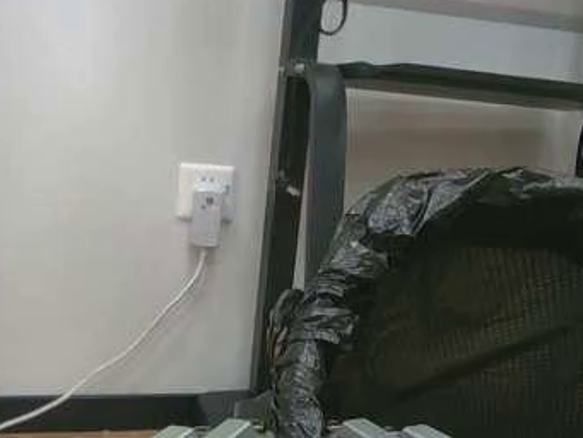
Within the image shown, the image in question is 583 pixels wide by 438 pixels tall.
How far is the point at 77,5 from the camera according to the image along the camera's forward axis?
93.7 centimetres

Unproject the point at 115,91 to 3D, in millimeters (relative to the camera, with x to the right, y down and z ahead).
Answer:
(-256, -184, 972)

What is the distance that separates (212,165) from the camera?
102.8cm

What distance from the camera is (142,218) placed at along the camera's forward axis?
1015 millimetres

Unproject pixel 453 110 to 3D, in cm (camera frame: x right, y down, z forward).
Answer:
(26.4, -17.6, 112.9)

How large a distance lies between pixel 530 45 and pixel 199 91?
0.56m

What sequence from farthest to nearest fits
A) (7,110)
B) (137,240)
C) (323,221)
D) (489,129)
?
(489,129) → (137,240) → (7,110) → (323,221)

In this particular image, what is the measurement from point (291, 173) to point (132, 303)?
33.3 cm

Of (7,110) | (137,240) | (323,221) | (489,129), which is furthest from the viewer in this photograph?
(489,129)

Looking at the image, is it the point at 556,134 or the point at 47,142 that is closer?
the point at 47,142

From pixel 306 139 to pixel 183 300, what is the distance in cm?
33.4

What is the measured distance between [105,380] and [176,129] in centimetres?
41.2

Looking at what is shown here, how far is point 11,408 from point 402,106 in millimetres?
777

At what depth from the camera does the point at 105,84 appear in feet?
3.17

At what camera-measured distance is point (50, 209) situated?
0.98 m

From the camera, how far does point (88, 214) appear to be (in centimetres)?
99.3

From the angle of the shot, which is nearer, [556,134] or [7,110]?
[7,110]

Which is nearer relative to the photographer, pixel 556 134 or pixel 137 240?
pixel 137 240

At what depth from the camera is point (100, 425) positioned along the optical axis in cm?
104.7

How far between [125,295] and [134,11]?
0.42m

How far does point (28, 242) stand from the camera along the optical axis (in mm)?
974

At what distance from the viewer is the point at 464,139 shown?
114.2 centimetres

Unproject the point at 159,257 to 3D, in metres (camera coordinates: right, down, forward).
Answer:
(-0.205, 0.060, 1.034)
